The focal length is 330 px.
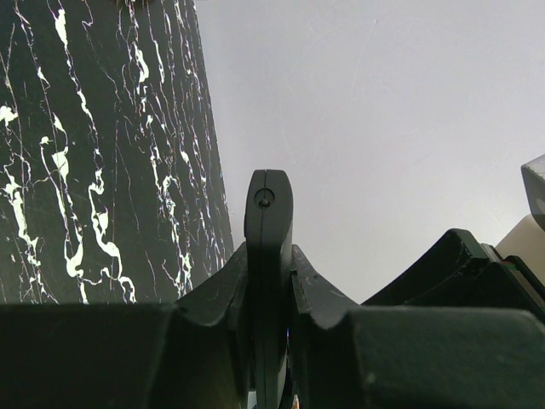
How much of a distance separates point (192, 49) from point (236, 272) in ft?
1.79

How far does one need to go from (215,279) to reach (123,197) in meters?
0.26

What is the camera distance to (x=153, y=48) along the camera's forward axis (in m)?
0.41

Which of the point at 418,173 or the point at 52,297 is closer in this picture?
the point at 52,297

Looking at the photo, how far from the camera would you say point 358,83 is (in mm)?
665

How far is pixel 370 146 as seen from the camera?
0.69m

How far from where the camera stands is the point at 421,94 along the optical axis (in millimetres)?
658

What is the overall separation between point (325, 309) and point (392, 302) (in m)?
0.11

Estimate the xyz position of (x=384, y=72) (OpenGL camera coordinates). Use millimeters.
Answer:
(220, 269, -655)

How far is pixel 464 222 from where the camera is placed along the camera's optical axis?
714 millimetres

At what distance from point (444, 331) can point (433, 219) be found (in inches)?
29.97

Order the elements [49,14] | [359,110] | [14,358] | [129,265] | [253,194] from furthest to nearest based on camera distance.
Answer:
[359,110], [129,265], [49,14], [253,194], [14,358]

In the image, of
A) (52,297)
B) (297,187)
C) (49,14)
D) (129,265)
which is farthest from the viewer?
(297,187)

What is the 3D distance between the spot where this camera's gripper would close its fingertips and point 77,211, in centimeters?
18.6

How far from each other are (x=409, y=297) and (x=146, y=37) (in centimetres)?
40.6

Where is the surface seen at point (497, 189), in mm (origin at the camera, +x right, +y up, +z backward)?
(468, 38, -687)

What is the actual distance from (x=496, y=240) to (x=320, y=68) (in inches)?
20.79

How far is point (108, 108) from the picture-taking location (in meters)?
0.31

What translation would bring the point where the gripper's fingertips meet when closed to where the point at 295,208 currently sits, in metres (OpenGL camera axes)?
(0.051, 0.018, -0.594)

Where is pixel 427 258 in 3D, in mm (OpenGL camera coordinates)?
(79, -26, -170)

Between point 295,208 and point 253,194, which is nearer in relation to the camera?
point 253,194

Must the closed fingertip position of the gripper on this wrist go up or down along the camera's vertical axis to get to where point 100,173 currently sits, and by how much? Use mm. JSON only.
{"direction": "up", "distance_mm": 49}

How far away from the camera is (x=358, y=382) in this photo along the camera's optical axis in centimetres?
3.7

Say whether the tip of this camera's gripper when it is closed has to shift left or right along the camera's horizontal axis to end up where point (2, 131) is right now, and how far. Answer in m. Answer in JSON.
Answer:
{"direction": "left", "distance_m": 0.163}

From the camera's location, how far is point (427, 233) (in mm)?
728

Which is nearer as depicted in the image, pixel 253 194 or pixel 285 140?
pixel 253 194

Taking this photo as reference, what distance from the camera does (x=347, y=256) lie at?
760 millimetres
